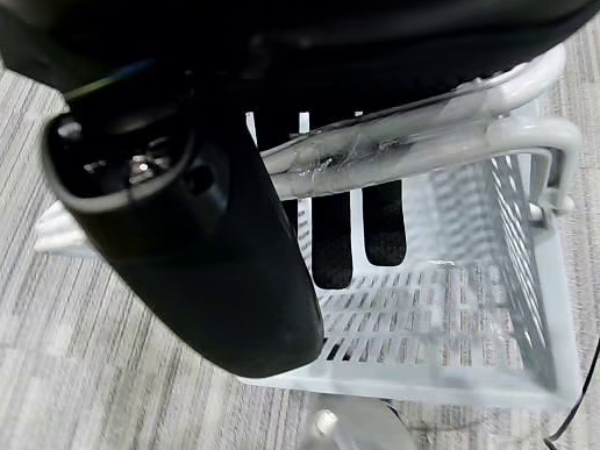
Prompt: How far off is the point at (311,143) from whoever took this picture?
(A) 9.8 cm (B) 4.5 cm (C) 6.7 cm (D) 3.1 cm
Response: A

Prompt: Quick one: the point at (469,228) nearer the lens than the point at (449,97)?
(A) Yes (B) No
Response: B

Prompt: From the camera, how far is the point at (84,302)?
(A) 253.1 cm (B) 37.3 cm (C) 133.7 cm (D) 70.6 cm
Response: D

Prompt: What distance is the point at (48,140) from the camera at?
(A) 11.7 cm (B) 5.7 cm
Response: B

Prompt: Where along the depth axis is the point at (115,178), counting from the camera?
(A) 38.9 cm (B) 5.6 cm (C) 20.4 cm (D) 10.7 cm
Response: B

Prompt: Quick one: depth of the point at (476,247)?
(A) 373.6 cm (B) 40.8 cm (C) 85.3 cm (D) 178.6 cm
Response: B

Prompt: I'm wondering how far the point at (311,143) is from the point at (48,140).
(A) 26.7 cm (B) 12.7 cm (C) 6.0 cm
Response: C

